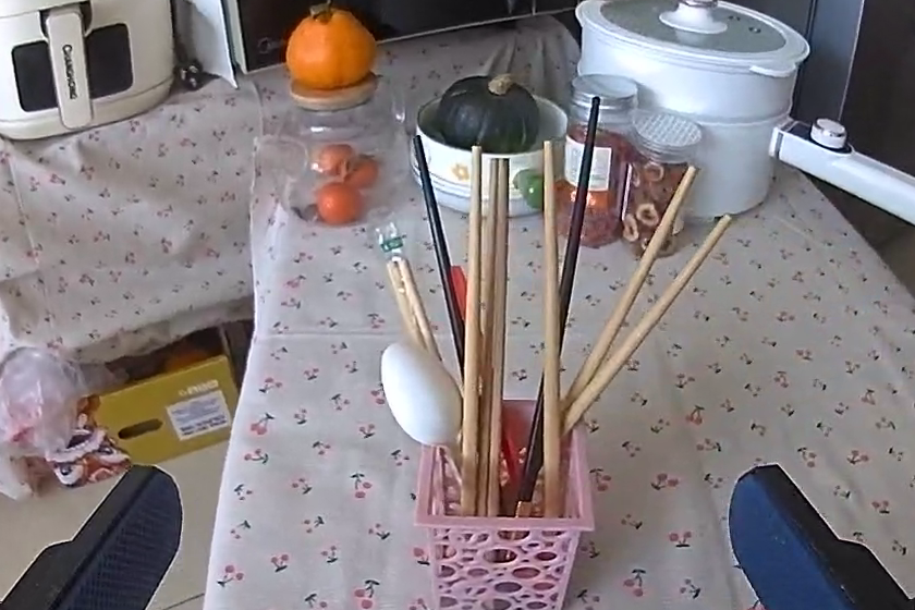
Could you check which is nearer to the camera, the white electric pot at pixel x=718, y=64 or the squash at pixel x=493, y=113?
I'd say the white electric pot.
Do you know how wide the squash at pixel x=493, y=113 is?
Best guess: 10.0 cm.
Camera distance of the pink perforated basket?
Roughly 30.1 cm from the viewpoint.
